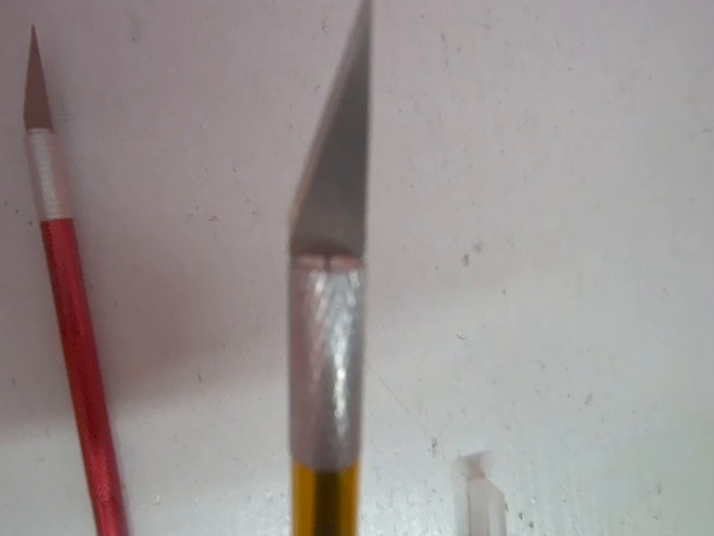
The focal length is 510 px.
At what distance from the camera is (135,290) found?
131mm

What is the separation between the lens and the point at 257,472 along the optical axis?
0.142 meters

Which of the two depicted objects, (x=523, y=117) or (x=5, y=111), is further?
(x=523, y=117)

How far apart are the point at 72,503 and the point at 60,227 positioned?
67mm

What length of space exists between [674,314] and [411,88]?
0.117m

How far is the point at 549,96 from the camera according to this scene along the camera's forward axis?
6.65 inches

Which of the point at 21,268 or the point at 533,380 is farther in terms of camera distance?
the point at 533,380

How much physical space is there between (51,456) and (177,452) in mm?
32

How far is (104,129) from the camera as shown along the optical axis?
12.9 cm

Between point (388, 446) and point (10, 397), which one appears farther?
point (388, 446)

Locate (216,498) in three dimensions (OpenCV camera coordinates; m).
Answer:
(-0.040, 0.060, 0.138)

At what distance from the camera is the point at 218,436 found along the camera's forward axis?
13.8 cm

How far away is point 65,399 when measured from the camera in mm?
126

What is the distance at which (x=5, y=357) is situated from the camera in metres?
0.122

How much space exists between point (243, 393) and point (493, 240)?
0.087 metres

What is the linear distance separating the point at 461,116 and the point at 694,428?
13.2cm

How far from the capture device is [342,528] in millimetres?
68

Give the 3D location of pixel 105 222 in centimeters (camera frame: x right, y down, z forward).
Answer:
(-6.6, -1.1, 12.9)

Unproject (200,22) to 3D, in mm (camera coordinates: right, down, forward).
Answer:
(-42, -61, 136)

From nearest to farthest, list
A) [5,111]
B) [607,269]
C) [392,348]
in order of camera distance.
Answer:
[5,111], [392,348], [607,269]

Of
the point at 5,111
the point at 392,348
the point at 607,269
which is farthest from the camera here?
the point at 607,269

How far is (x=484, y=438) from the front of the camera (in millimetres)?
164

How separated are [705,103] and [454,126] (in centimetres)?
9.4
